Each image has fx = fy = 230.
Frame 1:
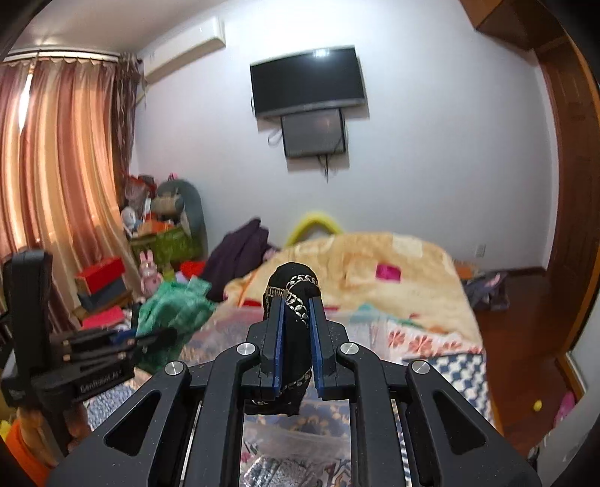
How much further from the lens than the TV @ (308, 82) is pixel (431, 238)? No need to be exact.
Roughly 0.2 m farther from the camera.
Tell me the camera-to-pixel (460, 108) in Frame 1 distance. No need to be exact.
Roughly 1.0 m from the viewpoint.
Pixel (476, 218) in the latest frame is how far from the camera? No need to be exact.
Looks like 1.3 m.
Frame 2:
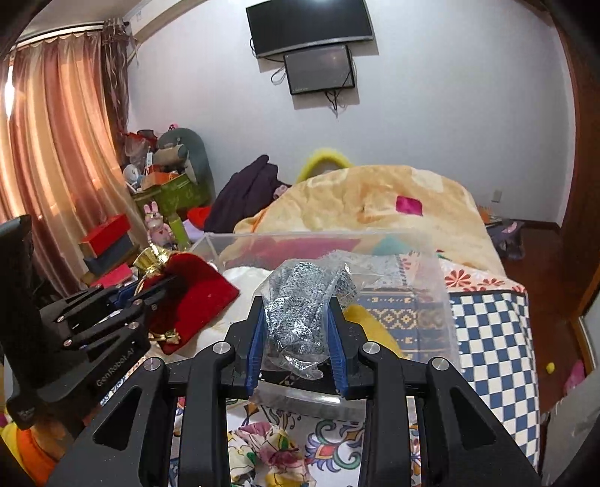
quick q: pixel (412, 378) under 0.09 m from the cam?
yes
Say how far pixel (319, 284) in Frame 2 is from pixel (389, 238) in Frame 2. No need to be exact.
0.1 m or so.
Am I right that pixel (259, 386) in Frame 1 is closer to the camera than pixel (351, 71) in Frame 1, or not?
yes
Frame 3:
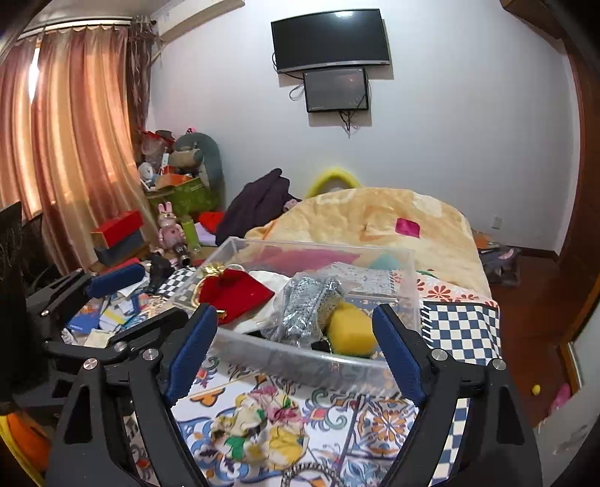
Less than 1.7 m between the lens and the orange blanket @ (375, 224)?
yes
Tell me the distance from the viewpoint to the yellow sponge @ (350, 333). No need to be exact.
The camera is 0.2 m from the yellow sponge @ (350, 333).
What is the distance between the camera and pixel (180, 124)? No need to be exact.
Roughly 1.7 m from the viewpoint.
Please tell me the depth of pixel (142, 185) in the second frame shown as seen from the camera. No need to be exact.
I'd say 1.4 m.
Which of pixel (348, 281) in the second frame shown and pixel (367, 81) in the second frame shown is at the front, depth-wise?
Pixel (348, 281) in the second frame shown.
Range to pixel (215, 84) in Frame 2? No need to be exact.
Approximately 1.3 m.
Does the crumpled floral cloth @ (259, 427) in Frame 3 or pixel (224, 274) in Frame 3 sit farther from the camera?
It would be pixel (224, 274) in Frame 3.
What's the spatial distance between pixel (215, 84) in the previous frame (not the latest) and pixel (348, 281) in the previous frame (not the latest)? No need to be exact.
The distance is about 1.8 m.
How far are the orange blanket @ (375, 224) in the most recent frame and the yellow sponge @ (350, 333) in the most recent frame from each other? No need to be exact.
Roughly 0.6 m in a straight line.
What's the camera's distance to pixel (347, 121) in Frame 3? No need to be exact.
Its depth is about 1.3 m.
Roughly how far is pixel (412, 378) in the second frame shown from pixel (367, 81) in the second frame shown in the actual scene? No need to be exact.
It's about 1.5 m.
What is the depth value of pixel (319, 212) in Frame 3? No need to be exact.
I'd say 0.8 m.
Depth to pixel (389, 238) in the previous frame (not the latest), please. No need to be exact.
Somewhere near 0.2 m.
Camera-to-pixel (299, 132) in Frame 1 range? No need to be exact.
Pixel (299, 132) in Frame 1 sits about 1.3 m away.
